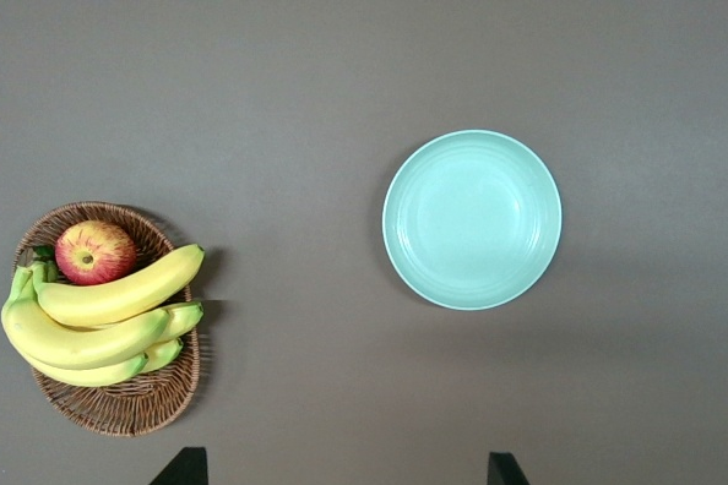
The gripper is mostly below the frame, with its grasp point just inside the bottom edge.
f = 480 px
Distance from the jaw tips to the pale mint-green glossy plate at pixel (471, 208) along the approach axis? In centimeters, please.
About 39.4 cm
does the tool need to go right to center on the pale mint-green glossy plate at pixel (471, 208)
Yes
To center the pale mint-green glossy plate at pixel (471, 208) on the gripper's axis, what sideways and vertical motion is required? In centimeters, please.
Right 11.5 cm / up 13.2 cm
